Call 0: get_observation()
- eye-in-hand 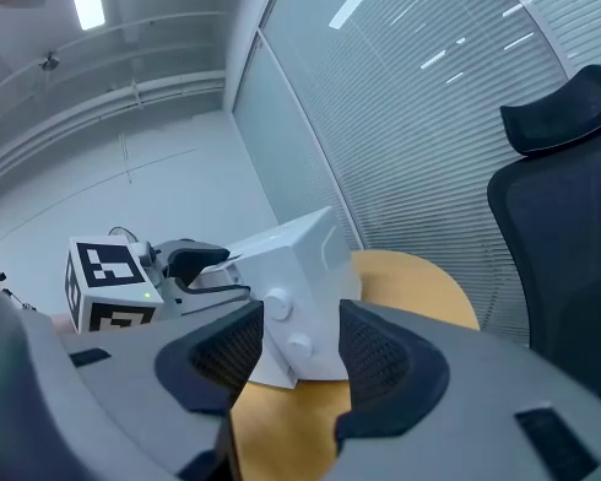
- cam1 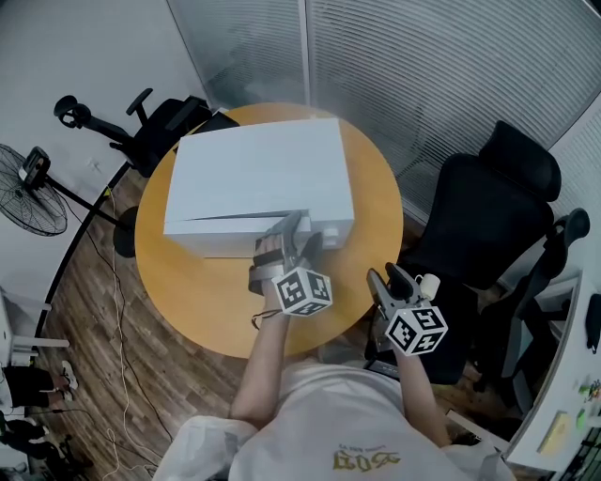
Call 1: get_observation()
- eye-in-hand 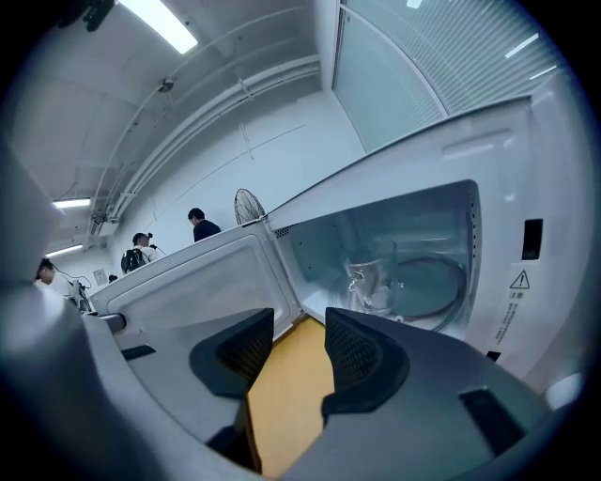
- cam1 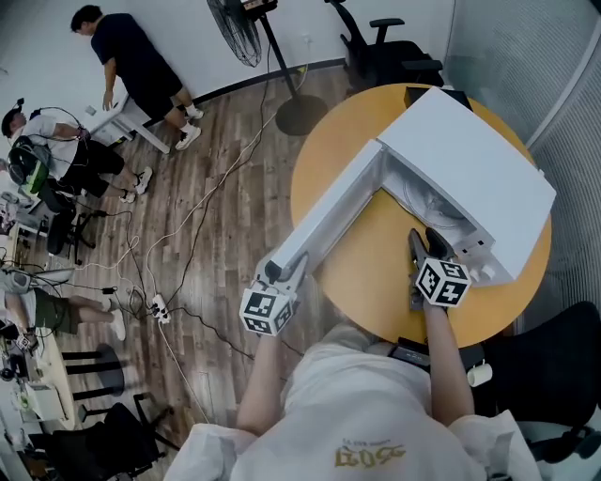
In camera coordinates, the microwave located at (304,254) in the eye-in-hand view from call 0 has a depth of 234 millimetres.
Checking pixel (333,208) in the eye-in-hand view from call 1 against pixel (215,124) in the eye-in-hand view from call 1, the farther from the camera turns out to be pixel (215,124) in the eye-in-hand view from call 1.
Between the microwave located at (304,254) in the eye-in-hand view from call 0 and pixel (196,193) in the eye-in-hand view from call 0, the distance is 1988 millimetres.
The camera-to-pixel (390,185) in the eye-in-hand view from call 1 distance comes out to 77 millimetres.
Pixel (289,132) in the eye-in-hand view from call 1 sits 1659 millimetres from the camera.
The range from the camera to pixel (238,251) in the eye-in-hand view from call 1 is 249 millimetres.
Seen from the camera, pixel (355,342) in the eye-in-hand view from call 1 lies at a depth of 68 millimetres.
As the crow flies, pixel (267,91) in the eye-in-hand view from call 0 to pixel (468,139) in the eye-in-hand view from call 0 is 1290 millimetres.
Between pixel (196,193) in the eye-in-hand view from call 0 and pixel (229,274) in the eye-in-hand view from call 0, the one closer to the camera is pixel (229,274) in the eye-in-hand view from call 0.
